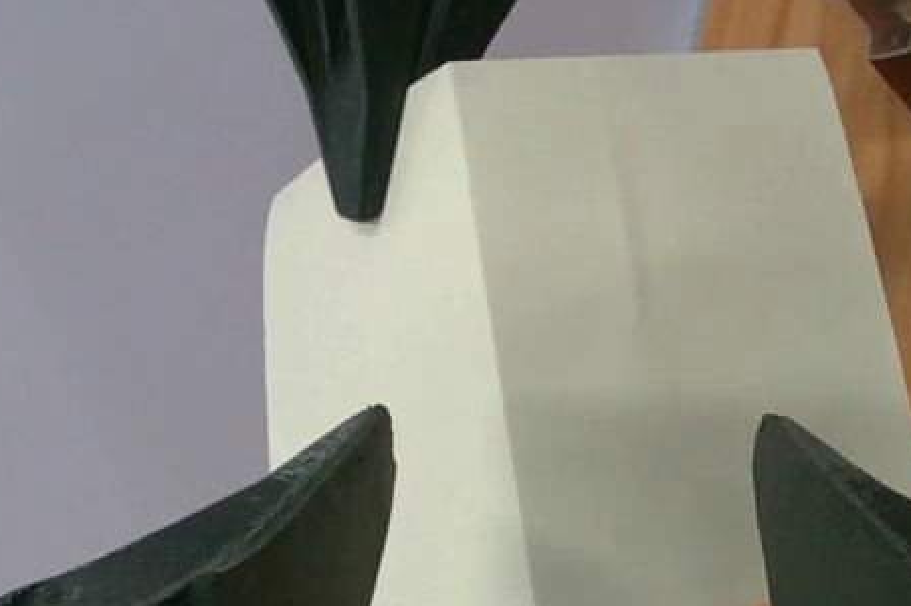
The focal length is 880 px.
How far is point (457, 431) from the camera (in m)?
0.187
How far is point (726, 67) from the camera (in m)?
0.209
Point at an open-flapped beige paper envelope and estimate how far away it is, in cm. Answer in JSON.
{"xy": [606, 289], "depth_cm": 18.9}
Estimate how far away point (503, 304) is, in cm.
18.3
